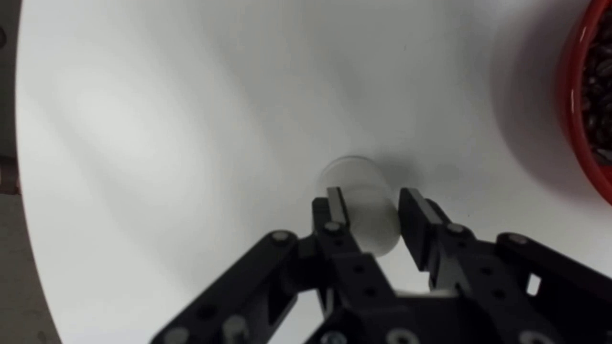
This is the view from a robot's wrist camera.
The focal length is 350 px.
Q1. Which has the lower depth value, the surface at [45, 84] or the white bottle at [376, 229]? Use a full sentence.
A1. In the depth comparison of the surface at [45, 84] and the white bottle at [376, 229], the closer one is the white bottle at [376, 229].

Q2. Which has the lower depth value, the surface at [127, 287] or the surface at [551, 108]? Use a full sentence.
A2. In the depth comparison of the surface at [127, 287] and the surface at [551, 108], the closer one is the surface at [551, 108].

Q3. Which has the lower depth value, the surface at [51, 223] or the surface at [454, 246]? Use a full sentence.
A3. In the depth comparison of the surface at [51, 223] and the surface at [454, 246], the closer one is the surface at [454, 246].

